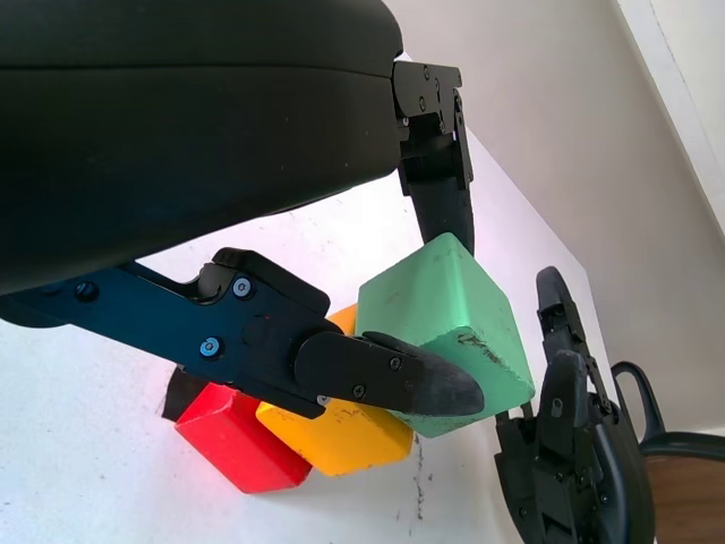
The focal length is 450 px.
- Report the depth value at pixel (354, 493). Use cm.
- Maybe 24.9 cm.
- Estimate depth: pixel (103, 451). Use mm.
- Somewhere near 168 mm.
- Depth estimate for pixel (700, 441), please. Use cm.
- 98.8 cm, roughly.
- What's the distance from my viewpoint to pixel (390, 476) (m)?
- Somewhere near 0.279 m.
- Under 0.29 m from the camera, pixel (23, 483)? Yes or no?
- yes
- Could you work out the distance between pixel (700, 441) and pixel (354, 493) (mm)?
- About 1095 mm, straight-line.
